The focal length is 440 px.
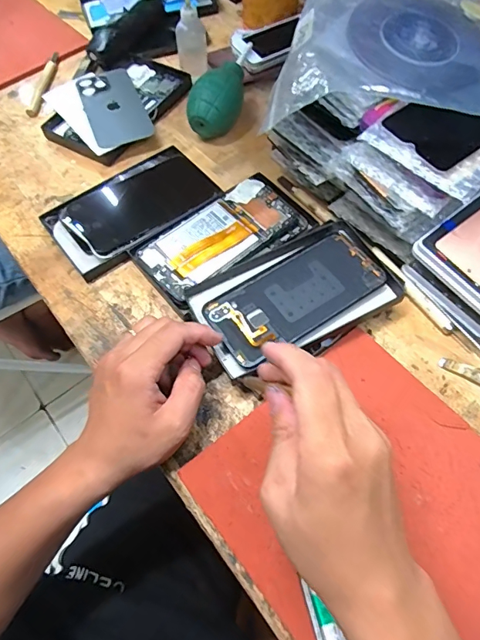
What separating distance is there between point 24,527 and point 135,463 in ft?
0.301

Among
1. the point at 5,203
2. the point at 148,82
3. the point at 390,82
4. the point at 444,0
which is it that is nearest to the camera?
the point at 390,82

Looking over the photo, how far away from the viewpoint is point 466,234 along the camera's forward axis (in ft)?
1.234

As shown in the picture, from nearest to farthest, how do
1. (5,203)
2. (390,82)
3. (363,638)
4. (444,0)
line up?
(363,638), (390,82), (444,0), (5,203)

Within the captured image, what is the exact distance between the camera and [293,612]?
0.990 feet

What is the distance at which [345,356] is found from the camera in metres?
0.381

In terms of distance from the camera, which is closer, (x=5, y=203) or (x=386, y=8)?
(x=386, y=8)

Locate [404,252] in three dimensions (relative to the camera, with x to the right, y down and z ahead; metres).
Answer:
(0.154, -0.063, 0.409)

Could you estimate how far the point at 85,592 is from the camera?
43.8 cm

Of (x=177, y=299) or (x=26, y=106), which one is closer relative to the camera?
(x=177, y=299)

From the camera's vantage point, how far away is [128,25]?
574 millimetres

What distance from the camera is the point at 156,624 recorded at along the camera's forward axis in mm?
411

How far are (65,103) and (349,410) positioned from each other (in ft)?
1.692

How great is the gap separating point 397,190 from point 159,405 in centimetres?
25.6

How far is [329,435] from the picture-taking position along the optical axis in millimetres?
216

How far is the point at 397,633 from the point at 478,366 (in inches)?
9.06

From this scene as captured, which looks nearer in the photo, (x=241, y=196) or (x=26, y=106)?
(x=241, y=196)

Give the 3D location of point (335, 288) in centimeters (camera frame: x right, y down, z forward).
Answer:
(8.6, -2.8, 39.5)

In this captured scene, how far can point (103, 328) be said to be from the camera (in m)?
0.407

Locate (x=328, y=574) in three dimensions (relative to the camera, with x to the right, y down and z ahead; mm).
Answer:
(45, 131, 224)

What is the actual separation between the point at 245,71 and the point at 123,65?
0.167 m

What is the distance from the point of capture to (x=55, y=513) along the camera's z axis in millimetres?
316

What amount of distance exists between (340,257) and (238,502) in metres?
0.234
